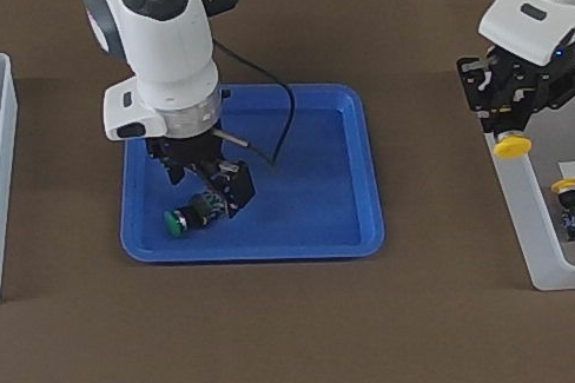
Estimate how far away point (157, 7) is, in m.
0.668
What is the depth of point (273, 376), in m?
0.838
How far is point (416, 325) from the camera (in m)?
0.875
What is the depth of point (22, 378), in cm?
82.8
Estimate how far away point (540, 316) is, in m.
0.882
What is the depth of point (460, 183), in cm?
99.1
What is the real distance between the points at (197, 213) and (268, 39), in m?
0.333
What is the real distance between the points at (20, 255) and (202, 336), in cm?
25.3
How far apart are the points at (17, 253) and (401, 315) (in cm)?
48.4
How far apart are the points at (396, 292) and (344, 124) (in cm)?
24.8
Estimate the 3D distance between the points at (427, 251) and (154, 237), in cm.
35.1
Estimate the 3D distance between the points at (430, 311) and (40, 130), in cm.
57.3
